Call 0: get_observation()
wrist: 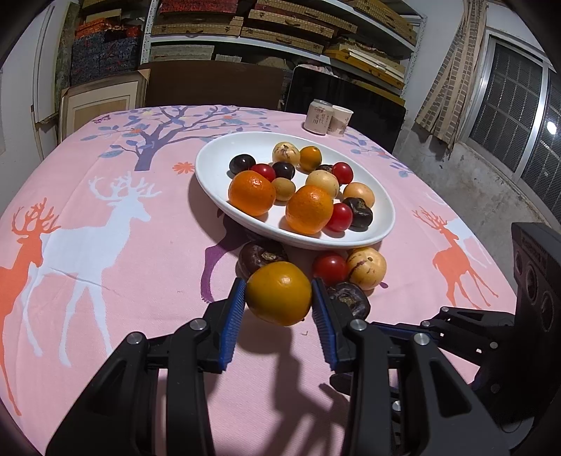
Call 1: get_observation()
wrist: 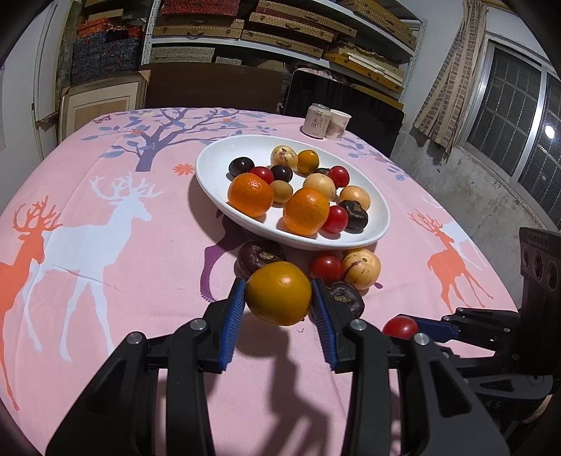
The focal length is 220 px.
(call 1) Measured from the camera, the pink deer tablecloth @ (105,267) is 139 millimetres away.
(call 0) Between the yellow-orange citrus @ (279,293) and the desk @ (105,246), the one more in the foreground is the yellow-orange citrus.
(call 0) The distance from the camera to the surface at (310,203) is 185 millimetres.
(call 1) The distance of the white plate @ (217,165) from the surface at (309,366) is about 251 millimetres.
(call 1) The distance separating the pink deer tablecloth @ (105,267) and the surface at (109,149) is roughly 256 millimetres.
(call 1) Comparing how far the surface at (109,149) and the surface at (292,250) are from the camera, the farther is the surface at (109,149).
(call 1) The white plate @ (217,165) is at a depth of 269 millimetres.
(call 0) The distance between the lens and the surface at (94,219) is 164 millimetres.
